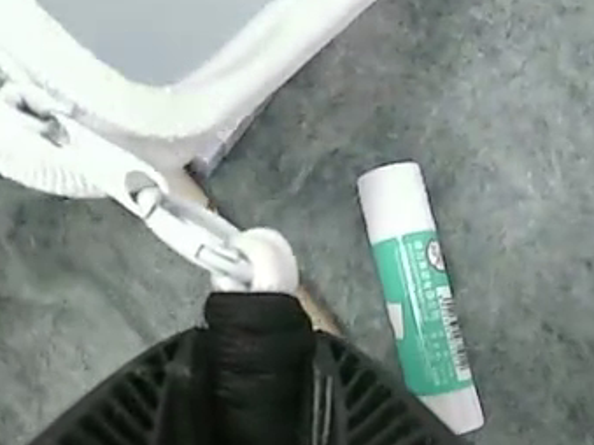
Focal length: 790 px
Measured from the camera, is pixel (580, 56) farther than pixel (83, 300)?
yes
What's the camera depth reading for pixel (289, 113) (m)?
0.257
Give me the depth of pixel (49, 207). Give it in m.
0.242
Need depth of pixel (593, 190) from the camera. Give it in m.
0.264
Could you estimate how far pixel (218, 9) is from the camera (m)?
0.249
Estimate depth: pixel (72, 333). Give it in m.
0.235
Estimate how far pixel (289, 113) lies from pixel (72, 333) in the physical scene. Give it in m.
0.096
